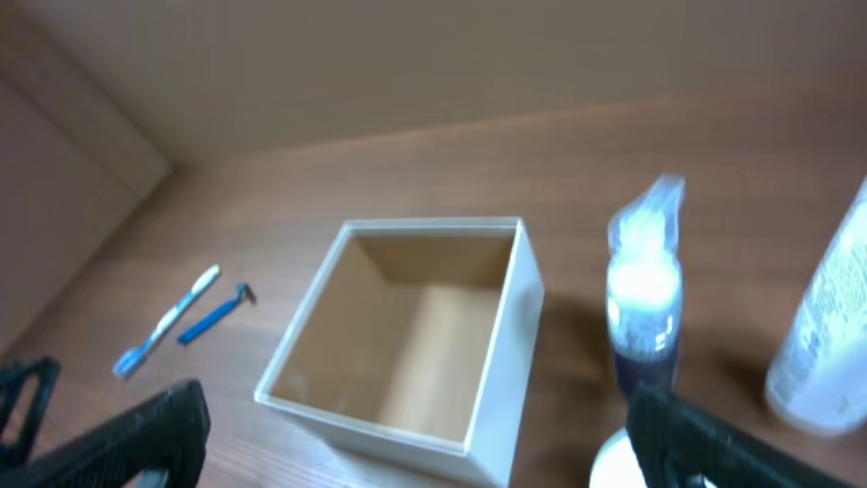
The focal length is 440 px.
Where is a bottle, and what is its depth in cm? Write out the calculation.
Location: (645, 277)
Edges: (607, 286), (681, 287)
Size in pixels = √((681 - 607)² + (287 - 286)²) = 74 px
True size ≈ 4.2 cm
Depth = focal length · true size / size in pixels = 440 · 4.2 / 74 = 25.0 cm
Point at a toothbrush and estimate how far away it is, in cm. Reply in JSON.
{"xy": [133, 358], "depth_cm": 60.2}
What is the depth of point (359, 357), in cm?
46.1
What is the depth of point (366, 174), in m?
0.693
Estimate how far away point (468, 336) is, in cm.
43.5
